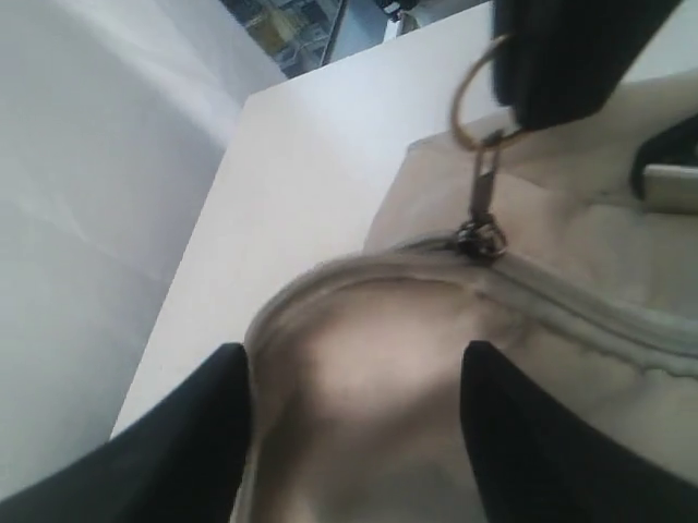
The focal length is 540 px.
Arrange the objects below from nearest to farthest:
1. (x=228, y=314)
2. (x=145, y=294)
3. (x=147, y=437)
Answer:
1. (x=147, y=437)
2. (x=228, y=314)
3. (x=145, y=294)

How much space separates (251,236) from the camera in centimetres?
56.0

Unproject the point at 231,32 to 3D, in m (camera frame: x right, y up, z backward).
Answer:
(-0.174, 0.309, -0.811)

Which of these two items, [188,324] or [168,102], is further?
[168,102]

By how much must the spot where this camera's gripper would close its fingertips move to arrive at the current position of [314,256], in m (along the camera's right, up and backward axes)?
(-0.032, 0.014, -0.368)

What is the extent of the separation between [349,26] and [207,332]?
200.0 cm

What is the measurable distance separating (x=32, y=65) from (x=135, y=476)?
23.82 inches

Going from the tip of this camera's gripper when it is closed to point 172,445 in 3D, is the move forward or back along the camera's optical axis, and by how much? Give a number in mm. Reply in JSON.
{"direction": "back", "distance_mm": 42}

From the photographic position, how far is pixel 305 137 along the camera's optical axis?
2.005 ft

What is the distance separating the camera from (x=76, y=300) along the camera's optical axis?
1.861 feet

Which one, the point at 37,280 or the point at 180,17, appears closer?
the point at 37,280

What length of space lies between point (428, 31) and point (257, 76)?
35.1cm

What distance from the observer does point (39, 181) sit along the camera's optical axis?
0.55 m

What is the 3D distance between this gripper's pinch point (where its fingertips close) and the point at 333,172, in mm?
436

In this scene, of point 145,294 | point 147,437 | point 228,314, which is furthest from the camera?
point 145,294

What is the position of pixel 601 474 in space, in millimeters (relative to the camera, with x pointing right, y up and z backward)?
(32, -30, -69)

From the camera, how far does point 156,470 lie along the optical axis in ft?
0.23

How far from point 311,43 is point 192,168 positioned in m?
2.13

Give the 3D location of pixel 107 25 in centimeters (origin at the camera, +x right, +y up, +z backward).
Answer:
(-28.1, 24.8, -63.4)

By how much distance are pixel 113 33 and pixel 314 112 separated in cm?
25.6

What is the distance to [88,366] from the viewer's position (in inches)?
22.44

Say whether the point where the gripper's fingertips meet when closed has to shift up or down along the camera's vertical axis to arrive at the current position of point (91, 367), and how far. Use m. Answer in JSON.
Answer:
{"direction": "down", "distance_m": 0.106}

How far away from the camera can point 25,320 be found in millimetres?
519

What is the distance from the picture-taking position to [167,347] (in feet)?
1.75

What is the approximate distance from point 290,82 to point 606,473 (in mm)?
693

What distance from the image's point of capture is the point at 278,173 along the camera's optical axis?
600 millimetres
